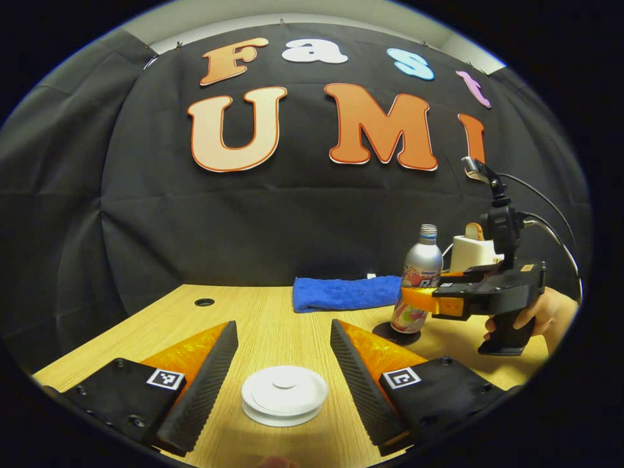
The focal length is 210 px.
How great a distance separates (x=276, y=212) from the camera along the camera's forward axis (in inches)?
22.20

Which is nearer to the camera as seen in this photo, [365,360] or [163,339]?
[365,360]

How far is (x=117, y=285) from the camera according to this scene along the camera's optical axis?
449mm

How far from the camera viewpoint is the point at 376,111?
1.616ft

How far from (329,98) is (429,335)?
0.694 m

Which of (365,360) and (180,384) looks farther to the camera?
(365,360)

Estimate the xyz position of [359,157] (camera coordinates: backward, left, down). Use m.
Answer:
(-0.537, -0.138, -0.240)

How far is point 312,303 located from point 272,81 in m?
0.722

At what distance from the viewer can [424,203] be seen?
57.4 centimetres

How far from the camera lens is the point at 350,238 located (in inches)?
23.44

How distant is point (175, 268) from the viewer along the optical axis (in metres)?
0.537

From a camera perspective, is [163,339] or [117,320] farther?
[117,320]

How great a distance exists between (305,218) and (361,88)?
497 mm

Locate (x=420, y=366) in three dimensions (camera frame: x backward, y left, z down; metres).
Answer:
(-0.072, -0.058, 0.072)

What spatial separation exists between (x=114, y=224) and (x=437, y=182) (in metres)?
1.027

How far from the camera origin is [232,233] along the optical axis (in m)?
0.557

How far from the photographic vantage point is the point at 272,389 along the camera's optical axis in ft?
0.456

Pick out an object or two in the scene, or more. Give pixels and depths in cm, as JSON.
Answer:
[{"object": "bottle", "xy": [420, 279], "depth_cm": 25.9}, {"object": "wooden table", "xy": [266, 312], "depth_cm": 43.1}, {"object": "white teacup", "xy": [283, 396], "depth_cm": 13.2}, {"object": "folded blue cloth", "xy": [344, 292], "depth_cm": 48.1}]
